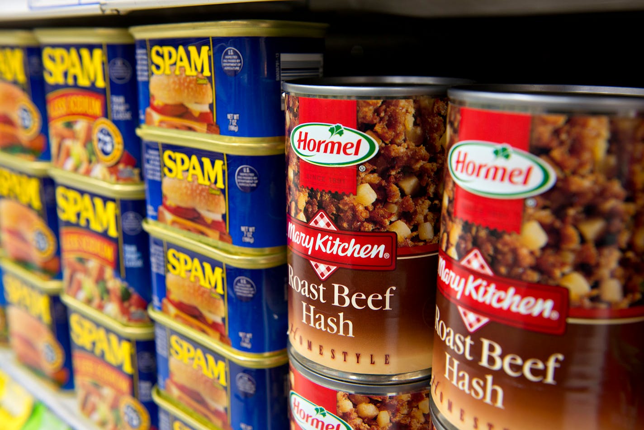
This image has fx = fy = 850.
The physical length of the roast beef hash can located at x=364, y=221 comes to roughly 11.4 centimeters.
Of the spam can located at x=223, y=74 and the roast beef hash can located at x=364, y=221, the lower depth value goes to the roast beef hash can.
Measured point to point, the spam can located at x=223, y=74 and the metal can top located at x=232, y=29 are 2.1 centimeters apart.
